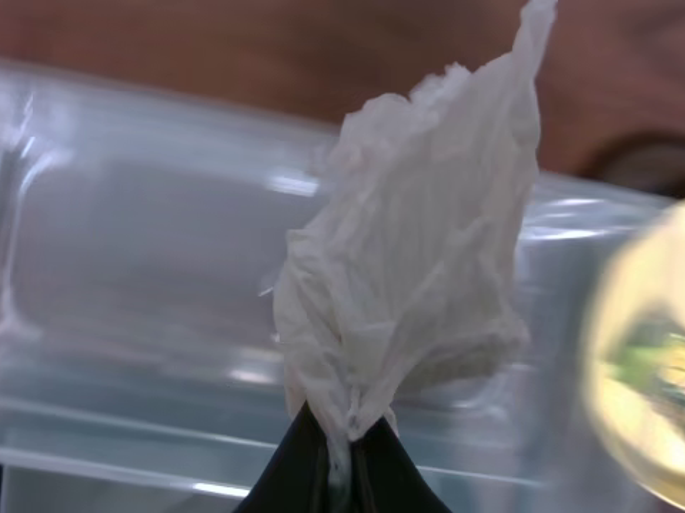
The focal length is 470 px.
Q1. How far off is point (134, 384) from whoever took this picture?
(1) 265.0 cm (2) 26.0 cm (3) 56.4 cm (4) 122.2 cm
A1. 2

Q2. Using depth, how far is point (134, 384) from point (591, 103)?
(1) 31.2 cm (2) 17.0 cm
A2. 1

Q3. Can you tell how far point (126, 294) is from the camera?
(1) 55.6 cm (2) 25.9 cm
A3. 2

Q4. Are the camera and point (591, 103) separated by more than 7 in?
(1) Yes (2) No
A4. 1

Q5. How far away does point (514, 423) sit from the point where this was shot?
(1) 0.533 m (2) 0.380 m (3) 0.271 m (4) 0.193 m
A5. 3

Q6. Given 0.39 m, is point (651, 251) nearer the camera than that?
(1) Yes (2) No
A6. 1

